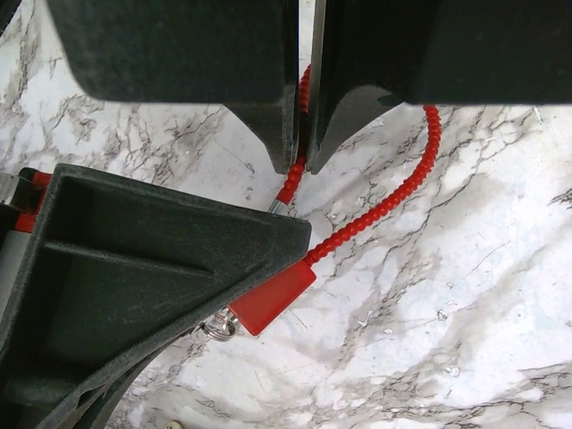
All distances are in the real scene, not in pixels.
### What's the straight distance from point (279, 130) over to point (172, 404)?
0.388 m

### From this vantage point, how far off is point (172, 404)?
It's about 0.379 m away.

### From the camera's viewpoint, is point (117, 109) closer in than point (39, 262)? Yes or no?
No

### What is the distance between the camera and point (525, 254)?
It's about 0.219 m away.

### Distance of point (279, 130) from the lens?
Roughly 0.094 m.

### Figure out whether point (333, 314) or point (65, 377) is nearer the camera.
It looks like point (65, 377) is nearer.

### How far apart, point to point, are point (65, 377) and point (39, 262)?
About 0.033 m apart.

